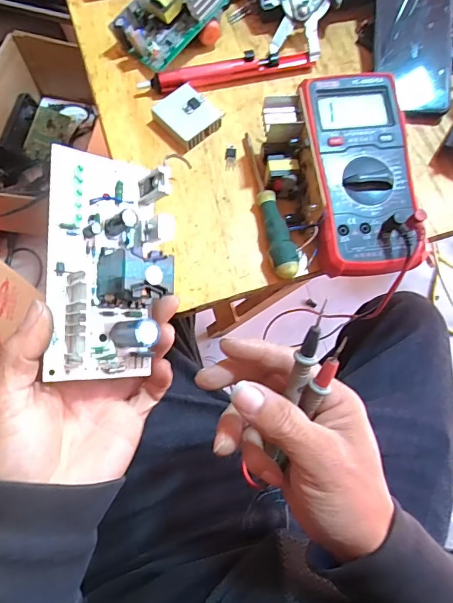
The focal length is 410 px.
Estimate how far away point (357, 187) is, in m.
0.338
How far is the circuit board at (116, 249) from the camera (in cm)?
26.0
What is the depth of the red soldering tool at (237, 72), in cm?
42.5
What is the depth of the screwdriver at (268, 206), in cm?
37.8
